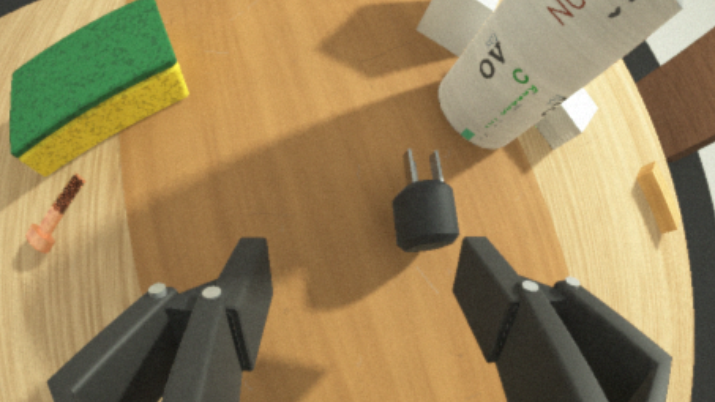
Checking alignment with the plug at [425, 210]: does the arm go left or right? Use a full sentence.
In this image, the plug at [425, 210] sits on the gripper's right.
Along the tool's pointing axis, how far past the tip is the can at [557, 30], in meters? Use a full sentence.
The can at [557, 30] lies ahead of the gripper tips, along the gripper axis, by 0.012 meters.
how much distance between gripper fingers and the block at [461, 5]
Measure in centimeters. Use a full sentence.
The gap between the jaw tips and the block at [461, 5] is about 15.9 centimeters.
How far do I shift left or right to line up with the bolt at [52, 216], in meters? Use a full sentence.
Relative to the jaws, the side-to-side position of the bolt at [52, 216] is 0.139 meters to the left.
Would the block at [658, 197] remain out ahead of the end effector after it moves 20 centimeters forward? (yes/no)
No.
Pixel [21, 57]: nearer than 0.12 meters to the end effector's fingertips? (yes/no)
No.
